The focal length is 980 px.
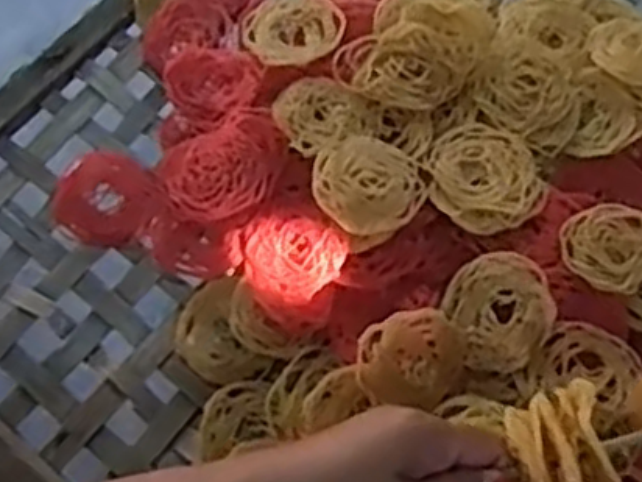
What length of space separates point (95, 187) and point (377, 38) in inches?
7.95

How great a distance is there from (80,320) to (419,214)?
21.2 centimetres

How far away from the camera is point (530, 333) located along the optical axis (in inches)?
21.29

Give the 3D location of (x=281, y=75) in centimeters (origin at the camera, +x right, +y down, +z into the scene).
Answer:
(-2.5, -10.6, 62.7)

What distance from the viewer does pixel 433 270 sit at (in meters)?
0.57

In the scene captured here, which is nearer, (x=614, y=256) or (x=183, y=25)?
(x=614, y=256)

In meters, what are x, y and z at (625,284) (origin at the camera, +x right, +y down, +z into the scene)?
(0.174, 0.025, 0.560)

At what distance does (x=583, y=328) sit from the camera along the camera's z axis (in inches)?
21.65

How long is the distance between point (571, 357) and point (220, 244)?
0.714 ft

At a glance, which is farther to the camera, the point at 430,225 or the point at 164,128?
the point at 164,128

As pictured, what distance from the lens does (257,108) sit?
613 mm

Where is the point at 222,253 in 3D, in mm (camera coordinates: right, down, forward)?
(-60, 8, 600)

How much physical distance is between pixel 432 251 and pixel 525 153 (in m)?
0.09

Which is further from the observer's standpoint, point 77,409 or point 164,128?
point 164,128

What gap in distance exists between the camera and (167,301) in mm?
596

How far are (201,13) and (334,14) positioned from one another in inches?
3.63

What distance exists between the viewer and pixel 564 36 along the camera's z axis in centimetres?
65.0

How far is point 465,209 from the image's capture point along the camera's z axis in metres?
0.57

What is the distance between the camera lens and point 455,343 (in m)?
0.55

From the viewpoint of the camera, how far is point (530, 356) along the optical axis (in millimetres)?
538

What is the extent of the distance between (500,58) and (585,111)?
0.208ft
